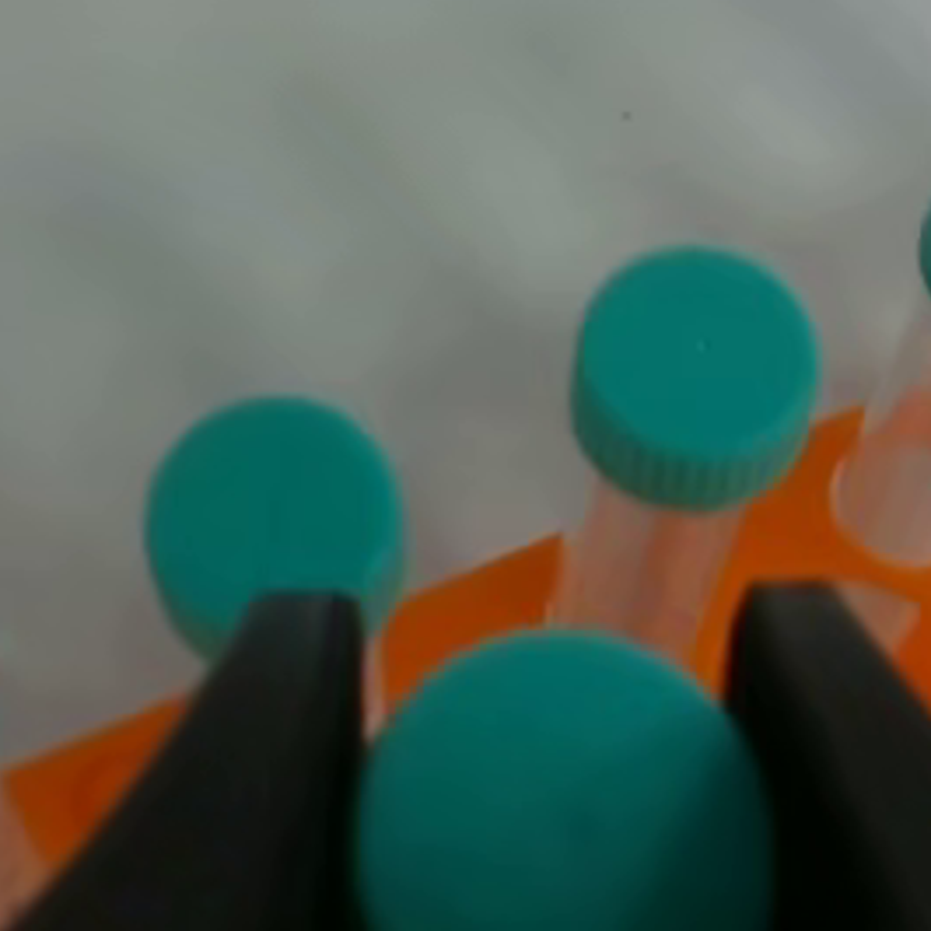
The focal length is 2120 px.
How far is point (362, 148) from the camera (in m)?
0.317
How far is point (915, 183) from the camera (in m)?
0.314
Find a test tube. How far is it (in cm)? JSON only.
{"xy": [694, 358], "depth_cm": 17.6}
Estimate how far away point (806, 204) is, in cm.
31.1
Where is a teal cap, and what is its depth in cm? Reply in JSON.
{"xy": [561, 806], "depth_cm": 9.6}
